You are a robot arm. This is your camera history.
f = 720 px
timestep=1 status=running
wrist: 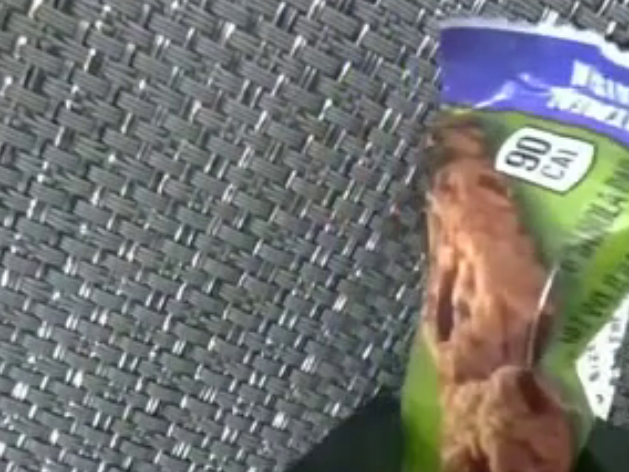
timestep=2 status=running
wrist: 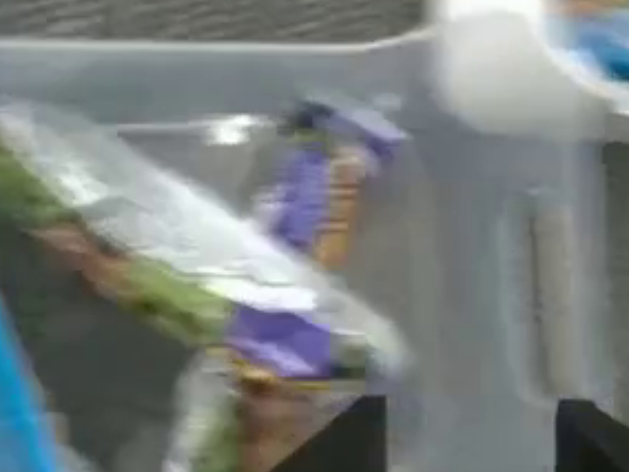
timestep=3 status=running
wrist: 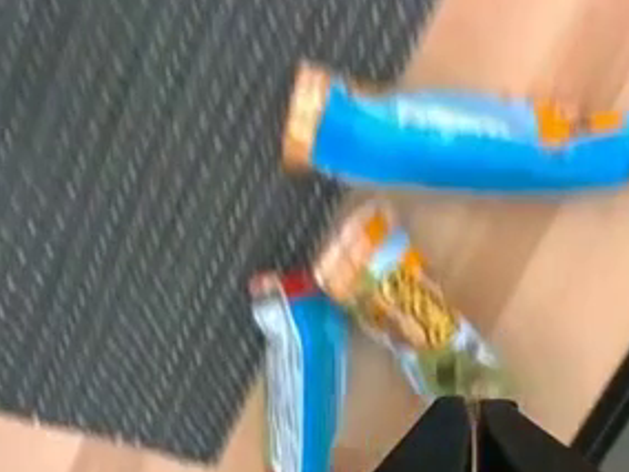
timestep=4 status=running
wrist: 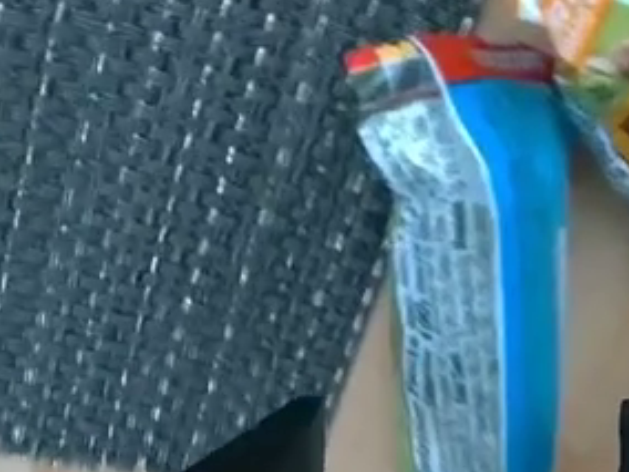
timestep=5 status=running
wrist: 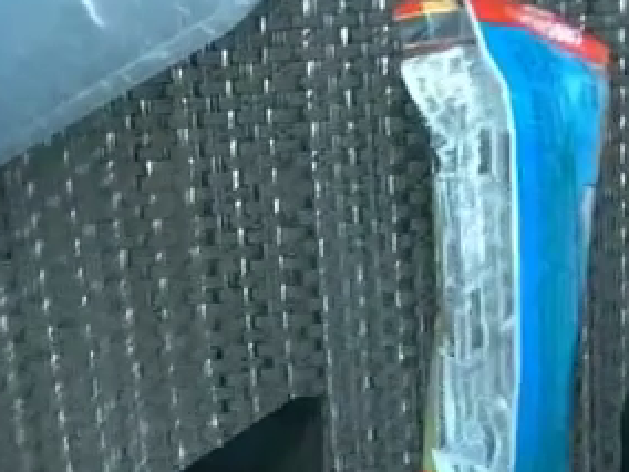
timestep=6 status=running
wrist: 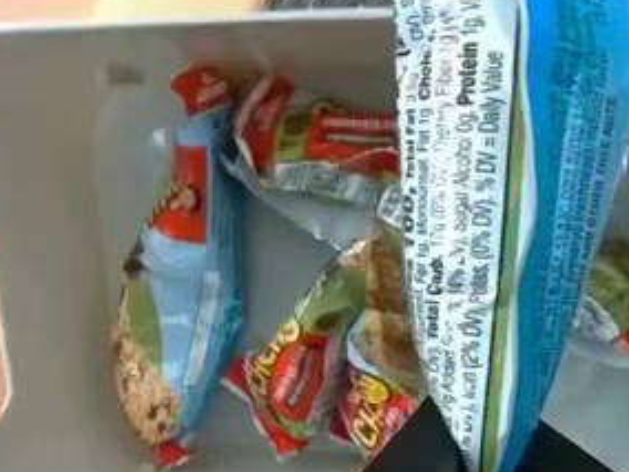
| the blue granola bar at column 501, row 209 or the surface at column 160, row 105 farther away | The surface at column 160, row 105 |
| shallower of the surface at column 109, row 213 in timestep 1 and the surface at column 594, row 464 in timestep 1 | The surface at column 594, row 464 in timestep 1 |
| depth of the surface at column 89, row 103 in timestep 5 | 12.7 centimetres |
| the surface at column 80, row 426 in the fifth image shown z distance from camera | 13.6 centimetres |
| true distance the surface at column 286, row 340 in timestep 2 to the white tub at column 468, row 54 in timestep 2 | 10.4 centimetres |
